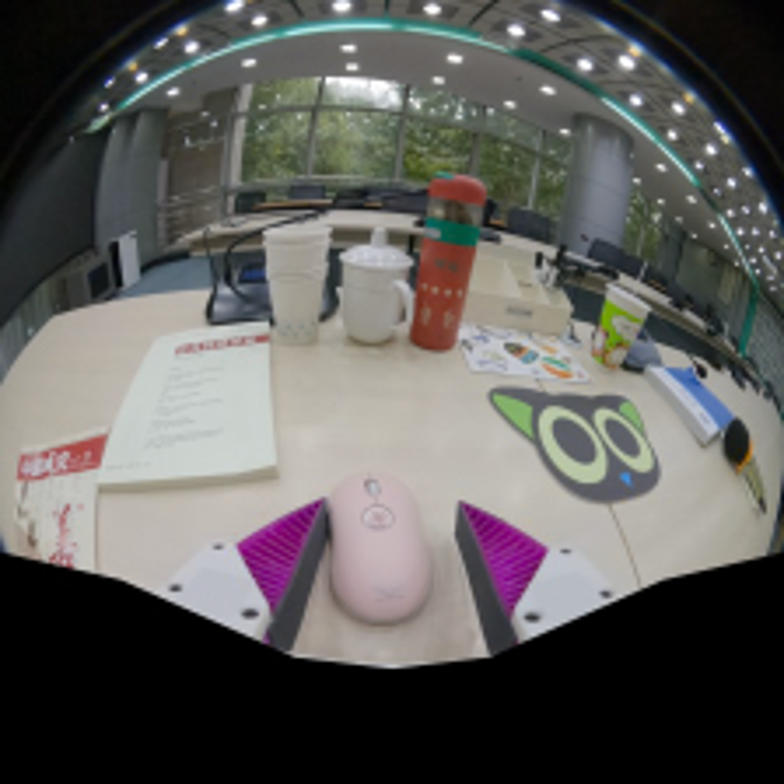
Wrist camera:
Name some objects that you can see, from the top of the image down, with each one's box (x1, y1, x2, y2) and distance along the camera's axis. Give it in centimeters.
1. red bottle: [410, 175, 486, 350]; 28.3 cm
2. white lidded mug: [340, 228, 413, 343]; 33.2 cm
3. white paper cup: [262, 228, 332, 273]; 28.5 cm
4. beige box: [462, 245, 574, 336]; 48.4 cm
5. white paper cup: [270, 276, 322, 343]; 33.3 cm
6. white paper cup: [592, 284, 651, 371]; 35.9 cm
7. white paper booklet: [98, 322, 276, 490]; 24.4 cm
8. sticker sheet: [458, 322, 588, 382]; 41.3 cm
9. pink computer mouse: [329, 472, 430, 623]; 14.4 cm

